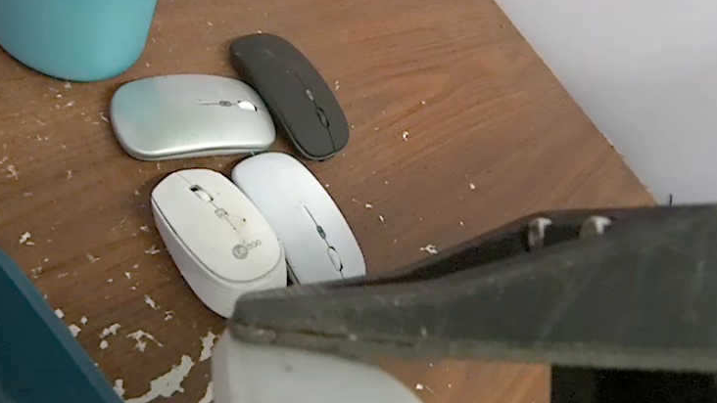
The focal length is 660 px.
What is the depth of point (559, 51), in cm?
76.9
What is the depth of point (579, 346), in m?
0.090
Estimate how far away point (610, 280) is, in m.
0.091
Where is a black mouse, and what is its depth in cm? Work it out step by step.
Location: (299, 99)
Edge pixels: (251, 35), (338, 152)
Size in the image = √((338 − 251)² + (152 − 35)²) = 146 px
Real size ≈ 10.5 cm
Distance = focal length × real size ÷ size in the image = 660 × 10.5 ÷ 146 = 47.5 cm
